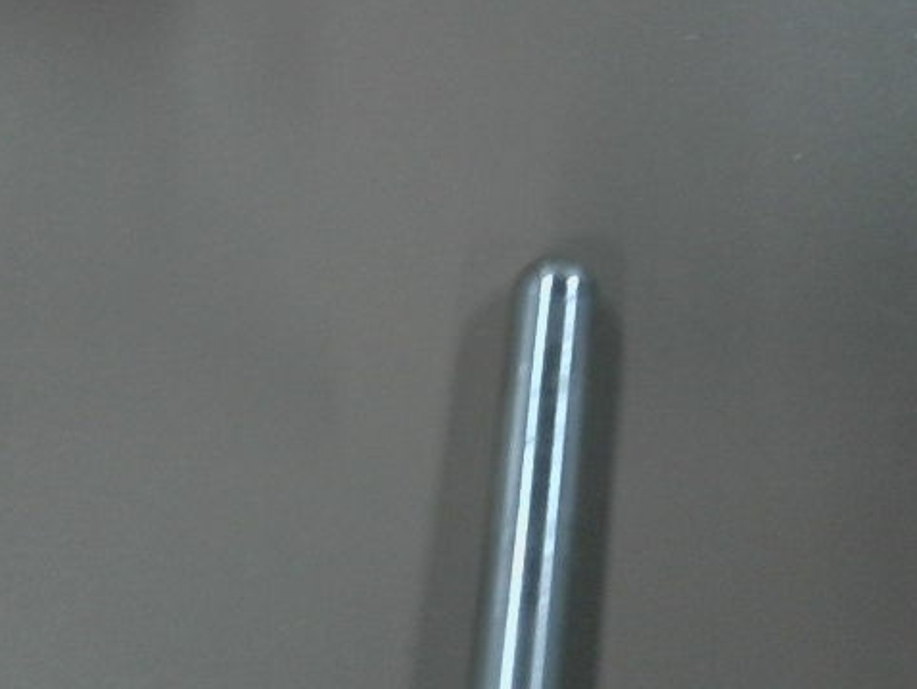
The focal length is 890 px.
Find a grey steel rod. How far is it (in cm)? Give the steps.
Position in the image: (526, 588)
Edges: (500, 472), (576, 481)
Apparent size = sqrt((576 - 500)^2 + (481 - 472)^2) = 77 px
True size ≈ 2.0 cm
Distance = focal length * true size / apparent size = 890 * 2.0 / 77 = 23.1 cm
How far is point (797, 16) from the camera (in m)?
0.282
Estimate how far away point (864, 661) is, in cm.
24.6
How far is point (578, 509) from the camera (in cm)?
24.6
